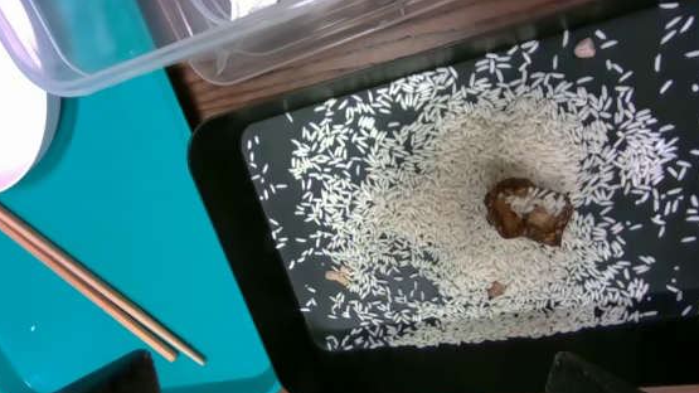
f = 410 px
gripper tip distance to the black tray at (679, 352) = 22.4 cm
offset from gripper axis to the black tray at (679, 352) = 18.0 cm right; 8.5 cm down
